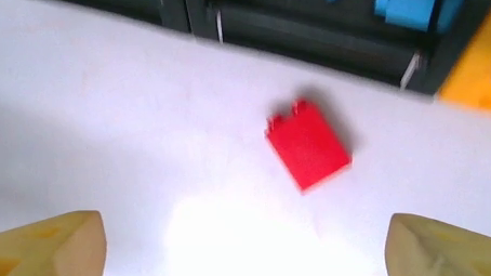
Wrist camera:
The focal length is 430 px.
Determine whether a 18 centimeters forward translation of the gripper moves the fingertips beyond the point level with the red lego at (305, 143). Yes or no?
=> Yes
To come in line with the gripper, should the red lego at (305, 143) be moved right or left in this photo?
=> Left
